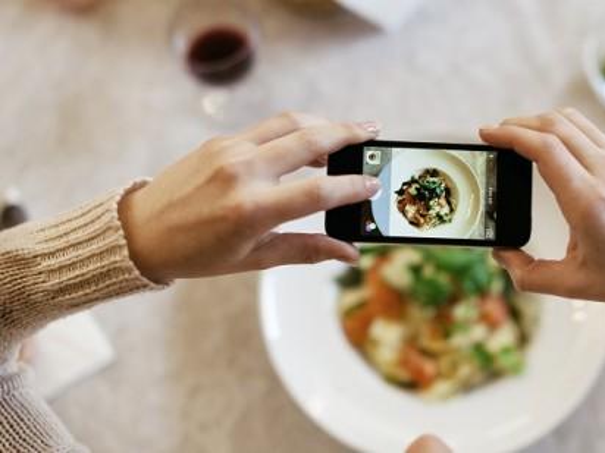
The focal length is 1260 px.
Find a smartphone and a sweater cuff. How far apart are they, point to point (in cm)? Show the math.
Smartphone: at (435, 195), depth ≈ 76.4 cm
Sweater cuff: at (90, 252), depth ≈ 75.2 cm
Gap across the image ≈ 21.0 cm
Depth gap = 76.4 − 75.2 = 1.2 cm
Distance = √(gap across the image² + depth gap²) = √(21.0² + 1.2²) = 21.0 cm
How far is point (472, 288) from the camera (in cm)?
91.0
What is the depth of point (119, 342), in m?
0.934
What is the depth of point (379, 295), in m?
0.922
